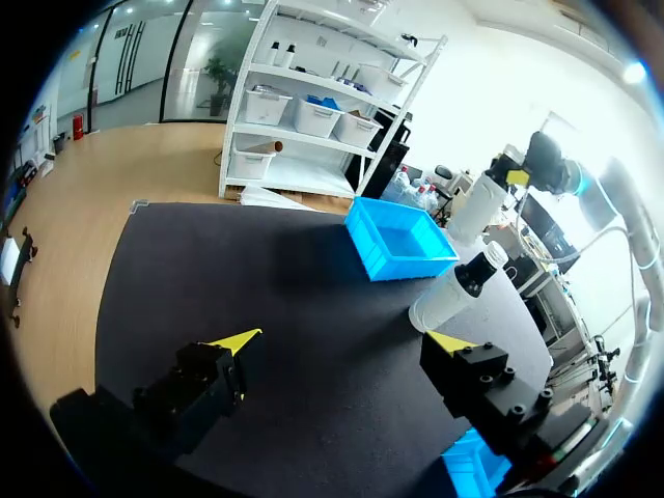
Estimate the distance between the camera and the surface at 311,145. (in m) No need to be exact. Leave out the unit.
1.78
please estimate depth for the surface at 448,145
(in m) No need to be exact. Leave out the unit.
2.19
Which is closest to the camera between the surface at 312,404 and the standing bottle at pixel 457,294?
surface at 312,404
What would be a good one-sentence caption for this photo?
A robot's yellow-tipped gripper reaches over a dark table in a bright workspace.
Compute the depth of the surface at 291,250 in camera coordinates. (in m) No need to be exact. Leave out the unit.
0.37
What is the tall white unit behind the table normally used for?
Storing things on its shelves
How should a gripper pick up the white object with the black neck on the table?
Grip it gently around its body, keeping it upright.
